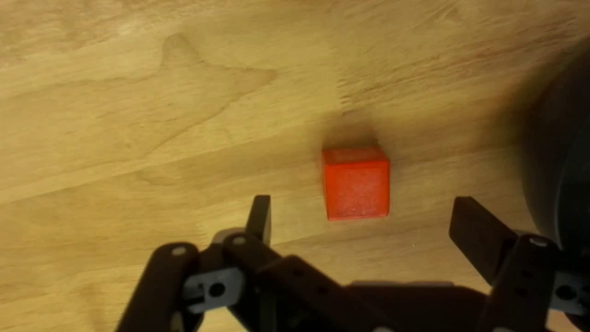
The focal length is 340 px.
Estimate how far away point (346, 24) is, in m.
0.19
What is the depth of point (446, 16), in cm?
18.8
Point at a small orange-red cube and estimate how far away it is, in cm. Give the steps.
Position in the image: (355, 166)
Edge pixels: (354, 148), (359, 218)
Size in pixels = sqrt((359 - 354)^2 + (218 - 148)^2) = 70 px
Physical size ≈ 4.2 cm
Distance from the camera = focal length * physical size / size in pixels = 340 * 4.2 / 70 = 20.4 cm
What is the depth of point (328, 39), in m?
0.19
